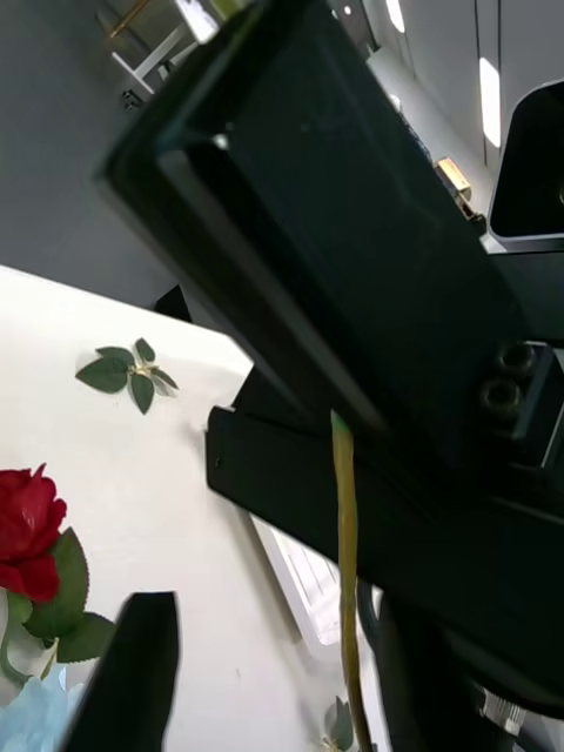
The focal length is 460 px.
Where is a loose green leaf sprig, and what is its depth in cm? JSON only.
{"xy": [127, 370], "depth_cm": 57.3}
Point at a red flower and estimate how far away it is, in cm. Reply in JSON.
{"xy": [26, 531], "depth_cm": 29.5}
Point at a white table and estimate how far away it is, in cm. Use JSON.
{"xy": [153, 494], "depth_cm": 50.3}
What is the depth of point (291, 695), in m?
0.511
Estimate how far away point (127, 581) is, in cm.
41.2
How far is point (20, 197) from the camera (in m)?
1.967
